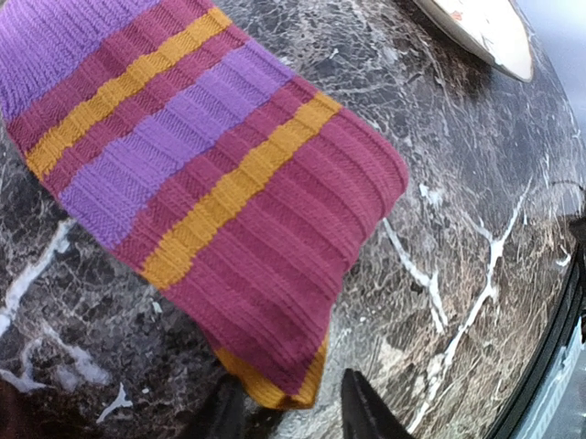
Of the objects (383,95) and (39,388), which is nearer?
(39,388)

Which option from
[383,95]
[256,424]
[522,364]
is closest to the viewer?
[256,424]

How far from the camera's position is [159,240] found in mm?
79

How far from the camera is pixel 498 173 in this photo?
177 millimetres

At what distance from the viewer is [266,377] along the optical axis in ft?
0.276

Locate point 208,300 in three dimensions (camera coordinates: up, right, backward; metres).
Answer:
(-0.021, -0.021, -0.081)

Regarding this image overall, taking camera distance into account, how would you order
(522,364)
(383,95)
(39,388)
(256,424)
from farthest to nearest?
(522,364) > (383,95) > (256,424) > (39,388)

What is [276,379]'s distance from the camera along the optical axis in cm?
8.5

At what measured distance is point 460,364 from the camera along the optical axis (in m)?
0.142

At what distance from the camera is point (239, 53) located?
0.096m

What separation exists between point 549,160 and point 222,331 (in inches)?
13.07

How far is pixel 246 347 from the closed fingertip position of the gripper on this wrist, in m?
0.022

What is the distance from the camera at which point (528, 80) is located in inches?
7.10

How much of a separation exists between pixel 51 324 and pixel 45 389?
23 mm

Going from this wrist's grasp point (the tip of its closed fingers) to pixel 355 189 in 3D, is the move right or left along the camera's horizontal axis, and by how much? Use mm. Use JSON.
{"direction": "right", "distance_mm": 20}

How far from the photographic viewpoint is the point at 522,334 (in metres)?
0.175

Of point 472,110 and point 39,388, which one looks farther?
point 472,110

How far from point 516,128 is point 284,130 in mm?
226

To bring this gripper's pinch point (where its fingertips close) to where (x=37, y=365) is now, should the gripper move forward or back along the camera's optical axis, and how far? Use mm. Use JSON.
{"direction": "back", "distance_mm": 20}

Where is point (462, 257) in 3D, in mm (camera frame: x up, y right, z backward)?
(-20, 95, -149)

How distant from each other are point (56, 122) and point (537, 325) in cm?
31.6

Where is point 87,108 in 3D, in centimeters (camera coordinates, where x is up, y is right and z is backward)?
(3.4, -6.0, -7.8)

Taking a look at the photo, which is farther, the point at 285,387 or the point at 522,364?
the point at 522,364

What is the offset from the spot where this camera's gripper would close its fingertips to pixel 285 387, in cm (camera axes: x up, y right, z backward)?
(0.2, -0.2, 0.5)

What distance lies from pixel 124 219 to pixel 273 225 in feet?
0.134

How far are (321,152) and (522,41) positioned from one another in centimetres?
27.7

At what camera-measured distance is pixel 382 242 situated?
12.7 centimetres
